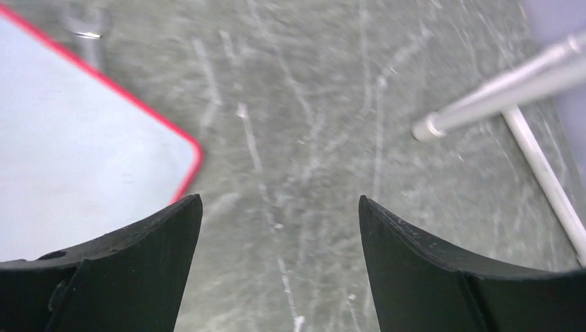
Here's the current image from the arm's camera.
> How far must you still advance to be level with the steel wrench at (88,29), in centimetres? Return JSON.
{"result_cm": 29}
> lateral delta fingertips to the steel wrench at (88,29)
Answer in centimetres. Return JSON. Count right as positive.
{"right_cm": -26}
